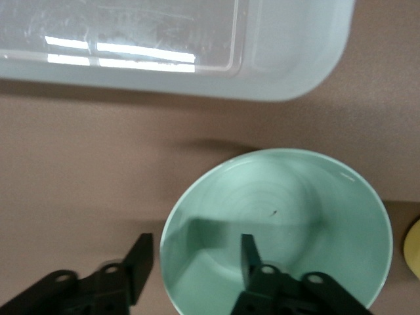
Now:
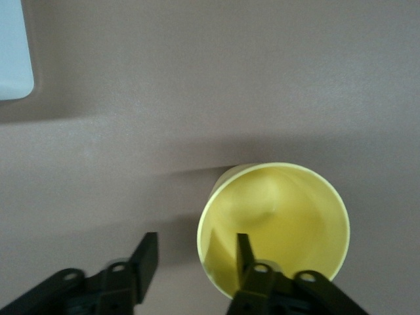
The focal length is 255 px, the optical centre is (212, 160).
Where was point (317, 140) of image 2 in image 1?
out of view
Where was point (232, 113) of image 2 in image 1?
out of view
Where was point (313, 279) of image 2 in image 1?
on the gripper
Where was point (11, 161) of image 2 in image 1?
[194, 157]
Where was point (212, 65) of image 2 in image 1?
out of view
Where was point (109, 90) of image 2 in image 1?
[330, 92]
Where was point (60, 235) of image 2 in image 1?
[228, 247]
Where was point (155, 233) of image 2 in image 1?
on the gripper
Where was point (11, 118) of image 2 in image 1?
[206, 106]
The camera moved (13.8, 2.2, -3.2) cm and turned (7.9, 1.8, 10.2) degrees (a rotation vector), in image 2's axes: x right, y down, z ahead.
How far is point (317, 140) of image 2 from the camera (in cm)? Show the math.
Match in image 1: out of view, so can't triangulate
Depth by eye ≈ 20.7 cm
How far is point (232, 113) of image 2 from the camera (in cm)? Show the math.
Match in image 1: out of view, so can't triangulate
Depth by eye ≈ 20.0 cm
